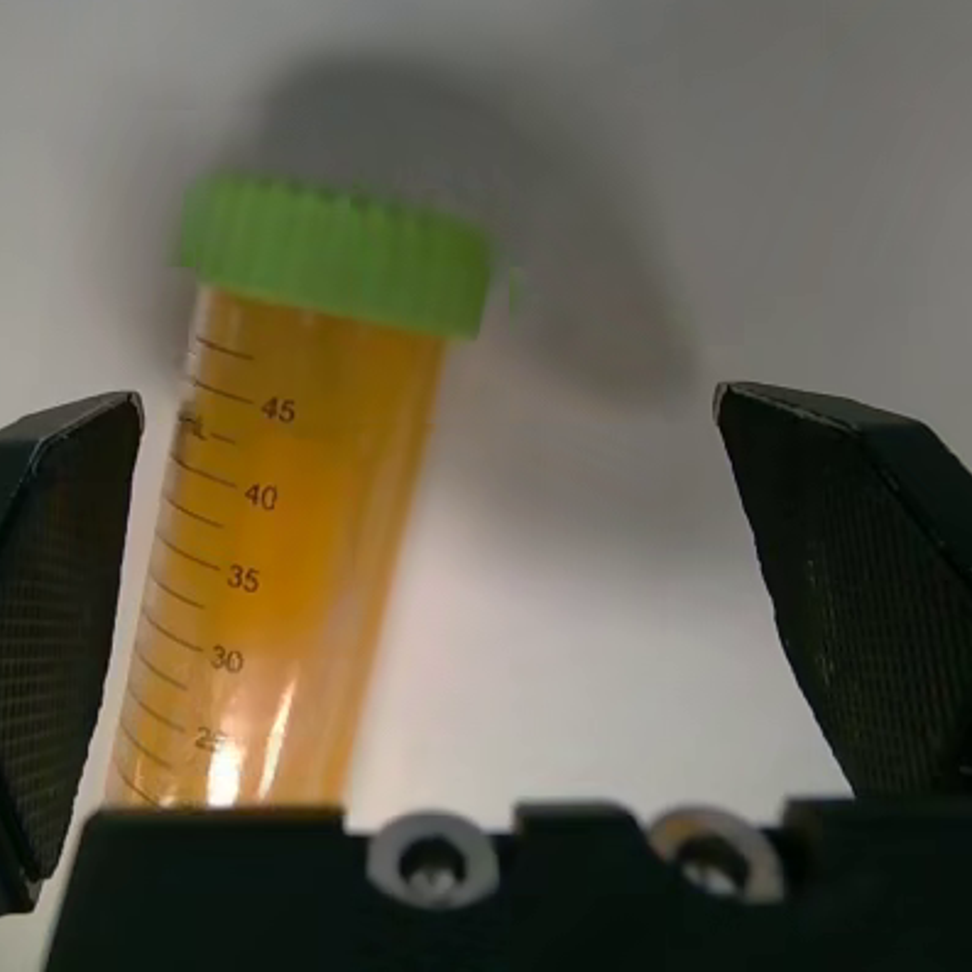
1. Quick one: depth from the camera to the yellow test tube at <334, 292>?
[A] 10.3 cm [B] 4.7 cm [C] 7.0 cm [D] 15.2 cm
[A] 10.3 cm
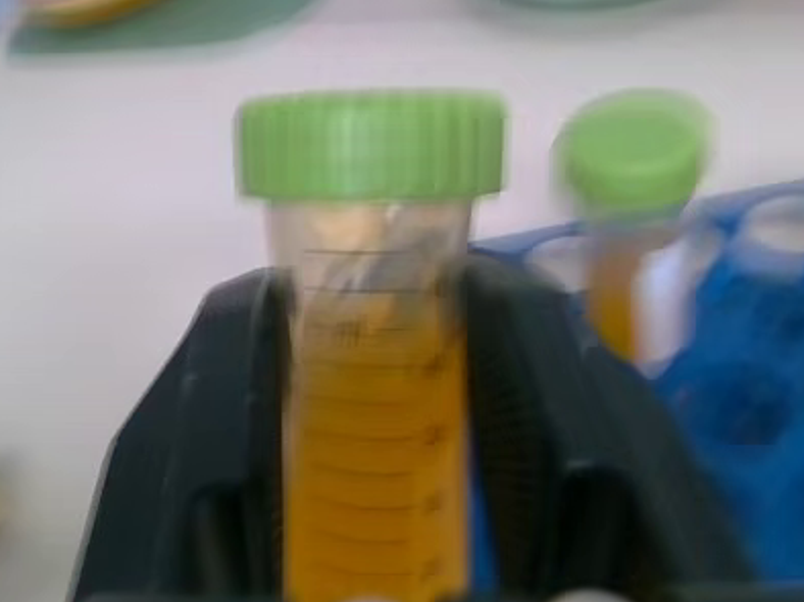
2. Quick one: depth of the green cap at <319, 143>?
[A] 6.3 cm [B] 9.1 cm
[B] 9.1 cm
